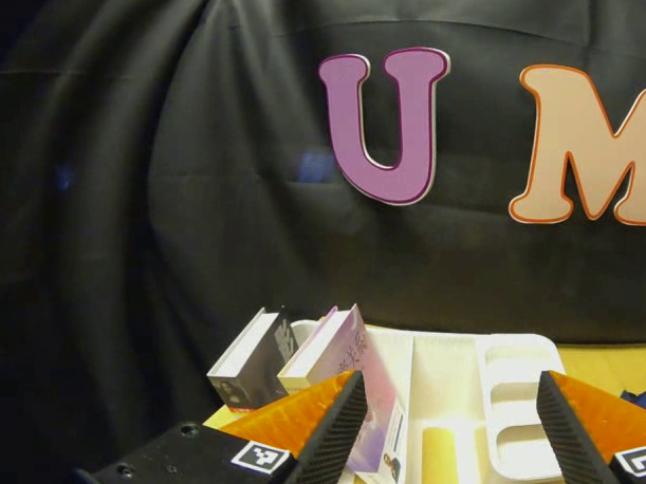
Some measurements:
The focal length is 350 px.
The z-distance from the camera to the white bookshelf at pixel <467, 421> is 39.2 centimeters.
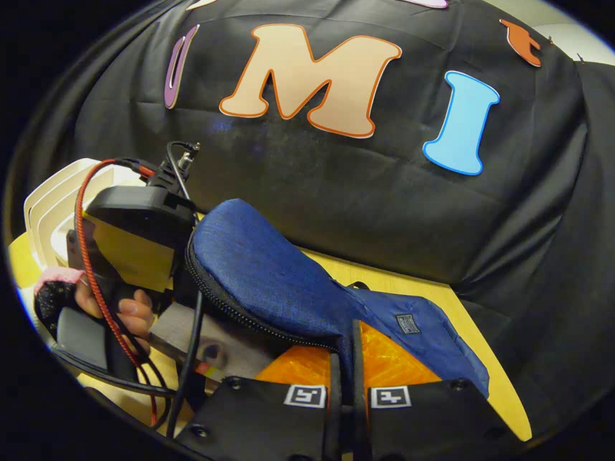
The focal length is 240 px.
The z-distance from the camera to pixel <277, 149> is 53.0 centimeters.
